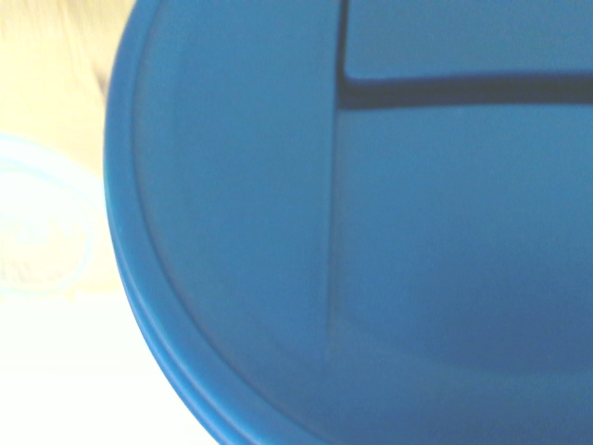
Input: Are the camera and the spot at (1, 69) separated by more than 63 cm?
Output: No
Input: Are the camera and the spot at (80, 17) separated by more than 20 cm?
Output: Yes
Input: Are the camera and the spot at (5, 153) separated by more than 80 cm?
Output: No
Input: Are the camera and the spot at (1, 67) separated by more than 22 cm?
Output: Yes
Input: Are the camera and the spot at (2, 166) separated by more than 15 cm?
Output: Yes
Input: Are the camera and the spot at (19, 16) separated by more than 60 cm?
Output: No
